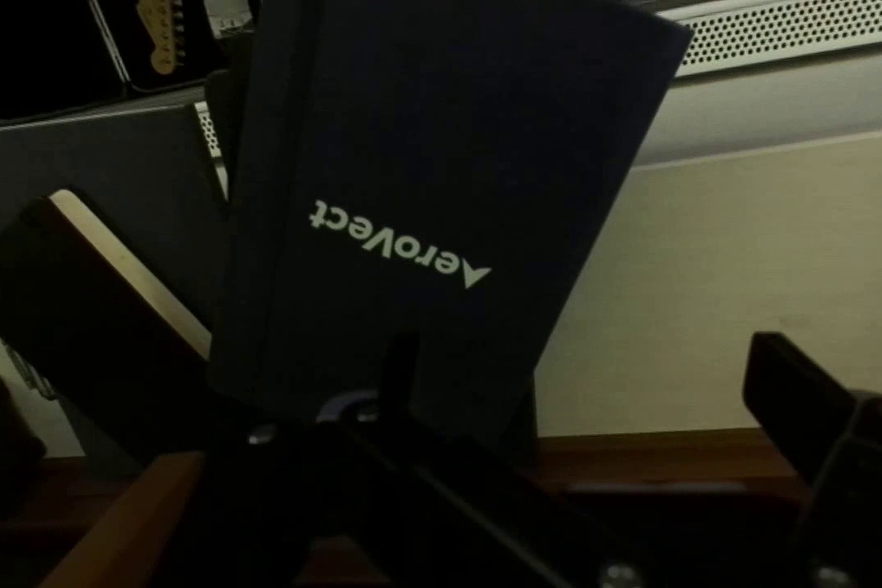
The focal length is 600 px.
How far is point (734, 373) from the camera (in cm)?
29.0
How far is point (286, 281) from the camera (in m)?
0.251
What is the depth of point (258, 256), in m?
0.248
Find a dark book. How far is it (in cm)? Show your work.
Location: (448, 119)
Opposite edges: (235, 179), (599, 229)
Span in pixels = sqrt((599 - 235)^2 + (229 - 179)^2) = 367 px
True span: about 14.3 cm
Distance = focal length * true span / span in pixels = 600 * 14.3 / 367 = 23.4 cm
